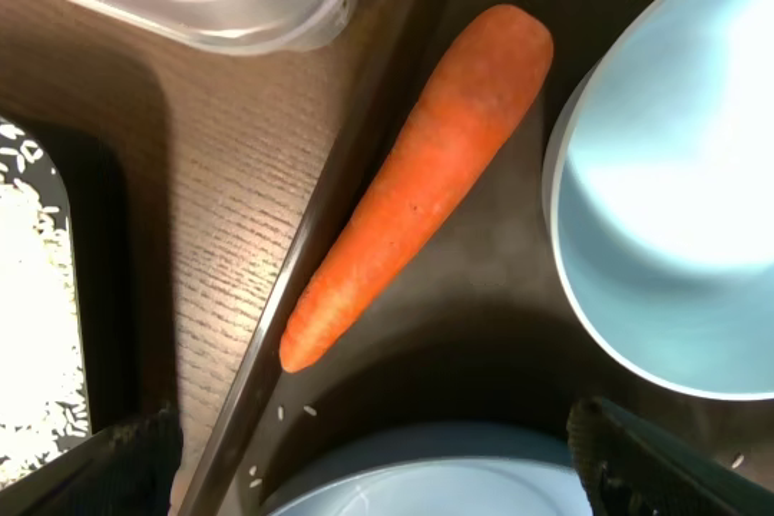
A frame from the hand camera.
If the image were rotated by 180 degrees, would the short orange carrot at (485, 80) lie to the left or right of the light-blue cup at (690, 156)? Right
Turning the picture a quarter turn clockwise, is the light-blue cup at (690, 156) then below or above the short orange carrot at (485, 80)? Below
